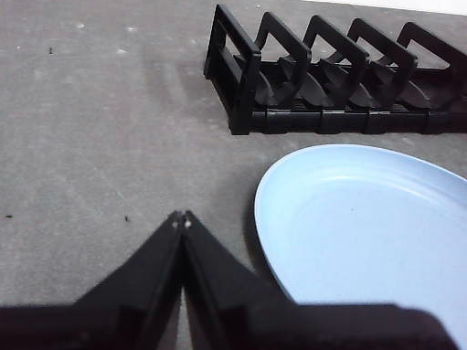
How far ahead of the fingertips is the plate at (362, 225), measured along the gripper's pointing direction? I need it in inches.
5.5 inches.

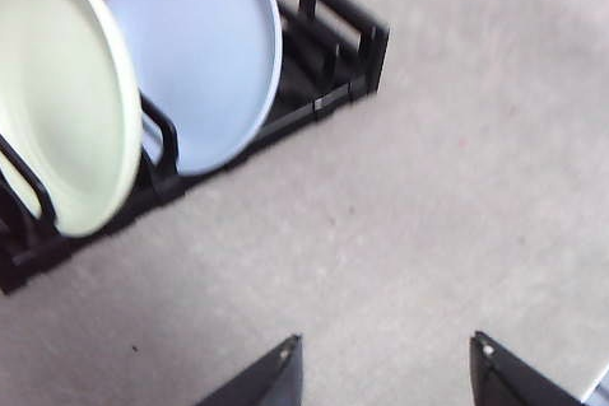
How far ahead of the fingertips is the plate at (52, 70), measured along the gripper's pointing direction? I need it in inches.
13.2 inches.

